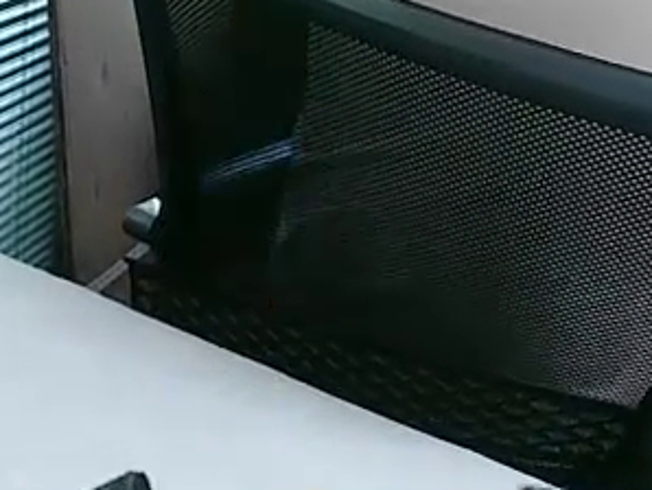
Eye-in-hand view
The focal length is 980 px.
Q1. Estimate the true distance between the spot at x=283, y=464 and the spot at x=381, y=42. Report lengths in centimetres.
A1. It's about 25.7 cm.

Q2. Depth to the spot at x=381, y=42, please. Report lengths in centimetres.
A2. Depth: 59.5 cm.

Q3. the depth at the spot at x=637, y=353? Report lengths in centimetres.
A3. Around 66.5 cm.

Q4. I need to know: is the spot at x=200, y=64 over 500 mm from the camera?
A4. yep

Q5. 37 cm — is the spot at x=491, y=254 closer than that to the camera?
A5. nope

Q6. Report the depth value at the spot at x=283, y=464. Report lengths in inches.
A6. 19.1 in from the camera.

